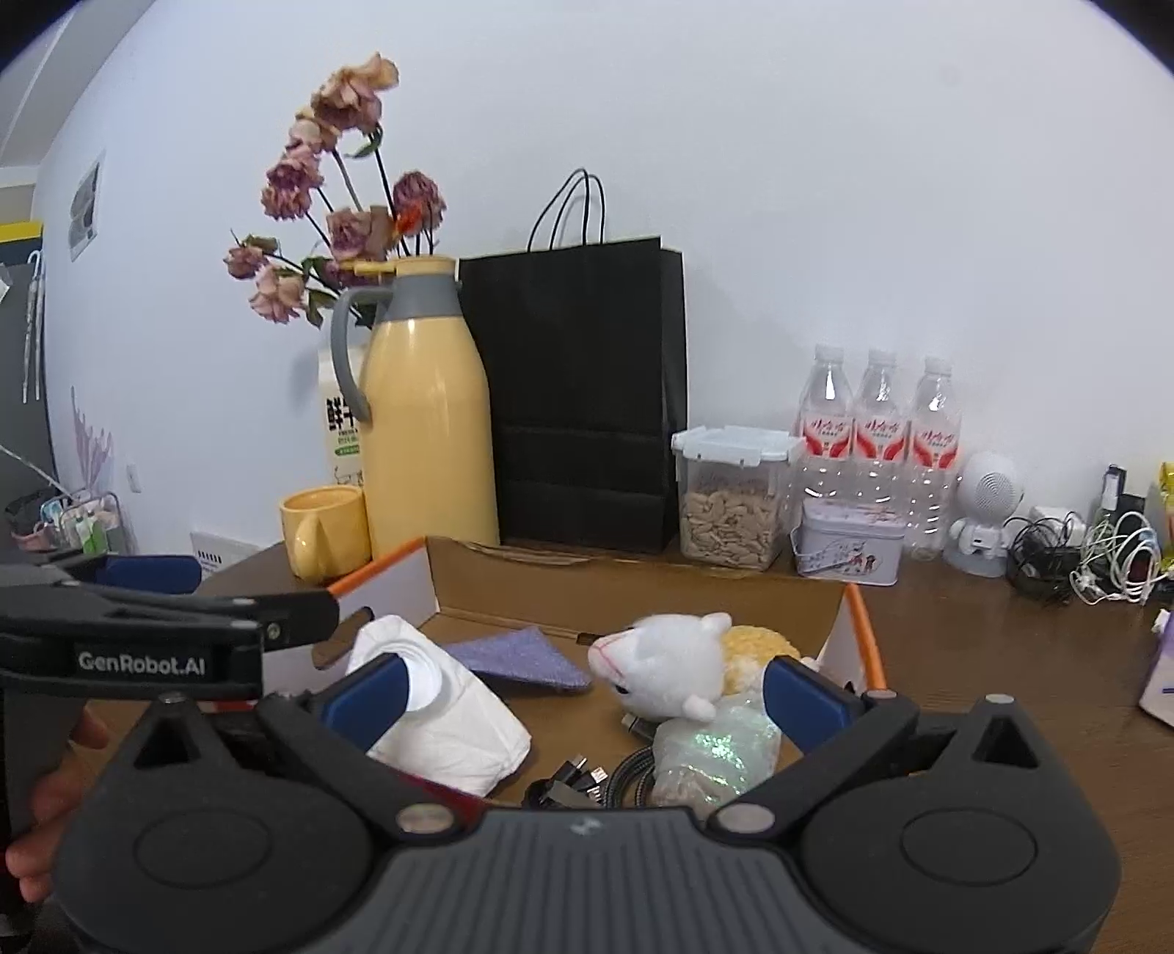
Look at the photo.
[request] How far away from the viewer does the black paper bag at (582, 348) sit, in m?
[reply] 0.542
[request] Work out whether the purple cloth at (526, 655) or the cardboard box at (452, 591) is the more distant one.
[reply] cardboard box
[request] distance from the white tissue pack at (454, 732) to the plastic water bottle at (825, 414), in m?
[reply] 0.480
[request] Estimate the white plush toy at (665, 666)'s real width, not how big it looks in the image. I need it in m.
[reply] 0.059
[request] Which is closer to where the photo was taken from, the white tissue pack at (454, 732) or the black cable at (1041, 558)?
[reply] white tissue pack
